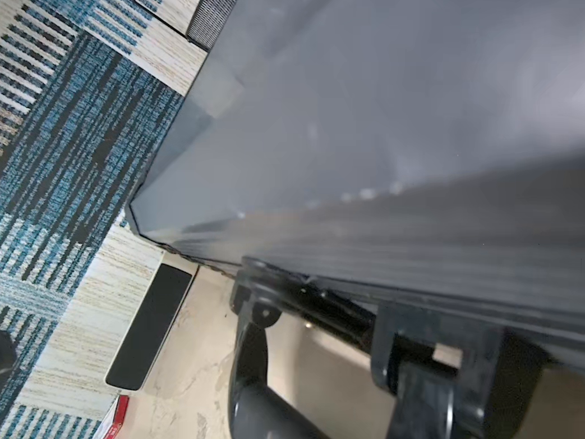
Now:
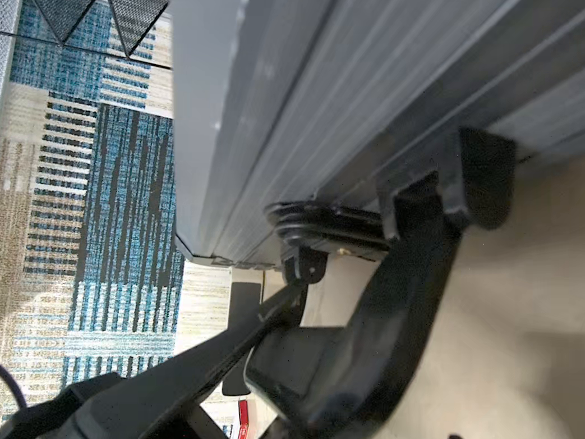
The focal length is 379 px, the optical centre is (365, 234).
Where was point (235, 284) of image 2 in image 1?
[163, 267]
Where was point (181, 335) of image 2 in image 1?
[77, 301]
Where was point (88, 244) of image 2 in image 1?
[7, 166]
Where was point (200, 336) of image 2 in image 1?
[99, 310]
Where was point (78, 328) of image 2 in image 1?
out of view
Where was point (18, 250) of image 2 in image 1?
out of view
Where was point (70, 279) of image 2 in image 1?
out of view
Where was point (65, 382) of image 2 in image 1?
out of view
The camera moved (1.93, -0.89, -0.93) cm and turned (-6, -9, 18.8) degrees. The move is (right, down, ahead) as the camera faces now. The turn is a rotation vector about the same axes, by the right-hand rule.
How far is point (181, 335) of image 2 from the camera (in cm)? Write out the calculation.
Same point in image 1: (77, 301)
Lens distortion: small, but non-square pixels can throw off triangulation
Depth by eye ≈ 62.4 cm
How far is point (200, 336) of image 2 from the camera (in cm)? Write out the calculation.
Same point in image 1: (99, 310)
Lens distortion: small, but non-square pixels can throw off triangulation
Depth by eye ≈ 63.6 cm
